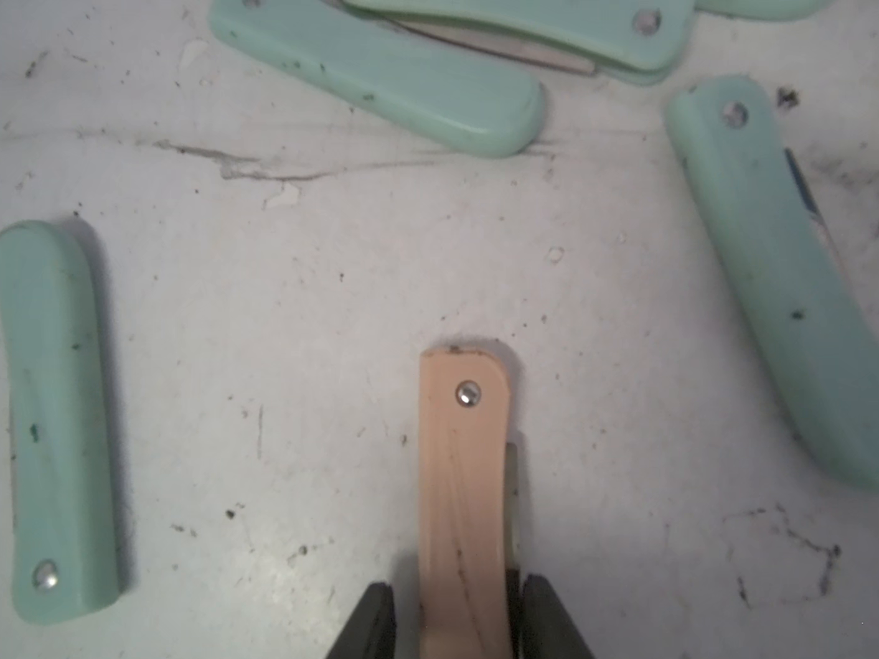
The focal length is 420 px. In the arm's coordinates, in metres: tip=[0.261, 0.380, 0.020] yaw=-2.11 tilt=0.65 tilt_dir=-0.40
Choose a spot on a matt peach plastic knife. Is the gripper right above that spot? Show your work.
Matt peach plastic knife: pixel (464, 504)
Where the gripper would land: (454, 605)
Gap right in the image ≈ 0.002 m
Gap up in the image ≈ 0.022 m
Image right, in the arm's axes = (cos(yaw), sin(yaw)) = (cos(-2.11), sin(-2.11)) = (-0.513, -0.858)
Image up, in the arm's axes = (-sin(yaw), cos(yaw)) = (0.858, -0.513)
Move = gap right * image right + gap up * image up = 0.002 * (-0.513, -0.858) + 0.022 * (0.858, -0.513) = (0.018, -0.013) m
Goal = tip + move = (0.261, 0.380) + (0.018, -0.013) = (0.279, 0.367) m
Distance to move = sqrt(0.018^2 + (-0.013)^2) = 0.022 m
Lined up (within 0.02 m)? 0.022 >= 0.02, so no
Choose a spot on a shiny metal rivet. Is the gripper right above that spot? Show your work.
Shiny metal rivet: pixel (469, 394)
Where the gripper would land: (454, 605)
Gap right in the image ≈ 0.004 m
Gap up in the image ≈ 0.044 m
Image right, in the arm's axes = (cos(yaw), sin(yaw)) = (cos(-2.11), sin(-2.11)) = (-0.513, -0.858)
Image up, in the arm's axes = (-sin(yaw), cos(yaw)) = (0.858, -0.513)
Move = gap right * image right + gap up * image up = 0.004 * (-0.513, -0.858) + 0.044 * (0.858, -0.513) = (0.036, -0.026) m
Goal = tip + move = (0.261, 0.380) + (0.036, -0.026) = (0.297, 0.354) m
Distance to move = sqrt(0.036^2 + (-0.026)^2) = 0.044 m
Lined up (within 0.02 m)? 0.044 >= 0.02, so no
